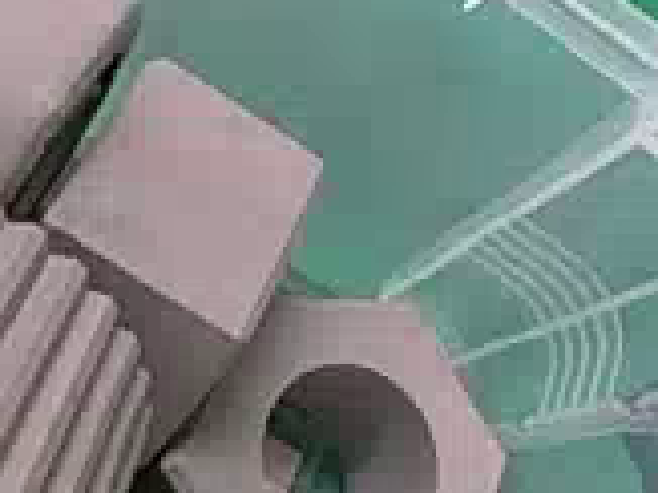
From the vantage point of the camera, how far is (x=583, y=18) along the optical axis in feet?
0.626

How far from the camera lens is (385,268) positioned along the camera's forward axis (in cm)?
28.1

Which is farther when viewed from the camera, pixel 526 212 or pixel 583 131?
pixel 526 212

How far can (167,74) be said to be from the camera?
0.628ft

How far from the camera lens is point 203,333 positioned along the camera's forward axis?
6.83 inches

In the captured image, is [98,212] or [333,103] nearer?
[98,212]

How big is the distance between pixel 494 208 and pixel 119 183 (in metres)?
0.109

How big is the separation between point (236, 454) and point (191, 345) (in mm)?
43

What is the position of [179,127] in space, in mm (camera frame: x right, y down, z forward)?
(-33, -26, 187)

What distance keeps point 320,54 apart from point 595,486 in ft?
0.404

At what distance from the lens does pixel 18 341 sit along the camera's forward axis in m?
0.143

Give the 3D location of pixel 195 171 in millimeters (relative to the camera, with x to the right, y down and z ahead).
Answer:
(-29, -16, 184)

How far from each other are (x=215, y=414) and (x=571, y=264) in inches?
4.04

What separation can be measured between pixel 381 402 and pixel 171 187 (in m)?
0.099

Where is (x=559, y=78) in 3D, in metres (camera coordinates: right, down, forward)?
(0.049, -0.037, 0.201)

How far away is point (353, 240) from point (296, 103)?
0.181 feet

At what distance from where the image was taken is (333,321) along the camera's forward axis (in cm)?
23.3

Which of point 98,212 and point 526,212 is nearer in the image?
point 98,212

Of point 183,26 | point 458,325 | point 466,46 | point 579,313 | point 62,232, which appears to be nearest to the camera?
point 62,232

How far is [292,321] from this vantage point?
22.7cm

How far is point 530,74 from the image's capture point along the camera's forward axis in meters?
0.203

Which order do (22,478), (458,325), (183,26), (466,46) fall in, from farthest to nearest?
1. (458,325)
2. (183,26)
3. (466,46)
4. (22,478)

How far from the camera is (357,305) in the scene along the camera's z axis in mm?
239
